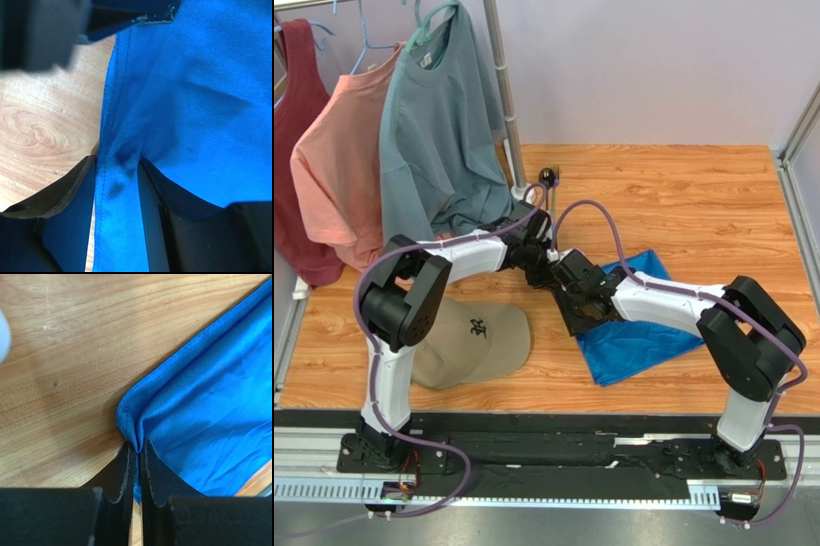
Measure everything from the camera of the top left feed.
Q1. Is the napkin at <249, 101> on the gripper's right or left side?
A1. right

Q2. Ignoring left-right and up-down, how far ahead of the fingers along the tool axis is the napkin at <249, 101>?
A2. 1.4 cm

